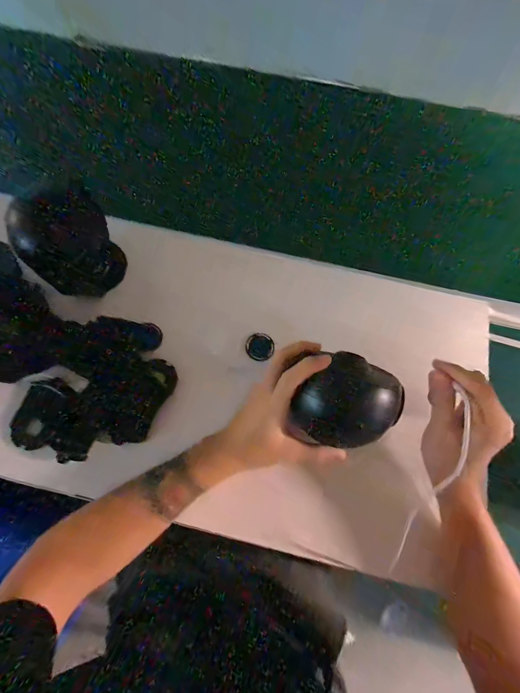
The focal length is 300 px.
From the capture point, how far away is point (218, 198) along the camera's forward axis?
678 millimetres

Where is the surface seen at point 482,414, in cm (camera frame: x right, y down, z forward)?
(19.8, 6.1, 26.8)

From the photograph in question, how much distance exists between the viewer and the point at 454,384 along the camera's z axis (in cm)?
28.1

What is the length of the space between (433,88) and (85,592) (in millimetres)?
1291

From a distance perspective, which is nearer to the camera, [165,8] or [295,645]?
[295,645]

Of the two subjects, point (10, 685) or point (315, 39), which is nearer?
point (10, 685)

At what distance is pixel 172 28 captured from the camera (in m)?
0.772

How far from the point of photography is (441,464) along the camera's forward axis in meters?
0.277

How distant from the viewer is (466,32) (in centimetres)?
76.1

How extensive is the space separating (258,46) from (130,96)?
624 millimetres

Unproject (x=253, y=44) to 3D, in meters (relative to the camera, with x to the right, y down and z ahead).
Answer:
(-0.020, -0.898, 0.894)

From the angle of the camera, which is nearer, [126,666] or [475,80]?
[126,666]

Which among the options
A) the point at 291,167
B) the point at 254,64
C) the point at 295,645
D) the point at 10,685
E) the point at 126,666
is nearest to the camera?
the point at 10,685

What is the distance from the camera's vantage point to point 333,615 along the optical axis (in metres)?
0.335

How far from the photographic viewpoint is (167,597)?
0.322m

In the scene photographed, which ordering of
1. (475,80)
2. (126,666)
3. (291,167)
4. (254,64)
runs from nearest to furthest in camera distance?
1. (126,666)
2. (291,167)
3. (475,80)
4. (254,64)

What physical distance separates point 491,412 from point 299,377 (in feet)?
0.569

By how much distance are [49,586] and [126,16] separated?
3.650 feet

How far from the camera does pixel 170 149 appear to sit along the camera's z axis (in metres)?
0.596

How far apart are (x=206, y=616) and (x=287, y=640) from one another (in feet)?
0.298

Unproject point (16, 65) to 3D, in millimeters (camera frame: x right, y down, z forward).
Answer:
(-331, -382, 409)

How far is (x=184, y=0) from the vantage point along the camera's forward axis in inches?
30.43

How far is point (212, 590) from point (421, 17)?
1316 millimetres
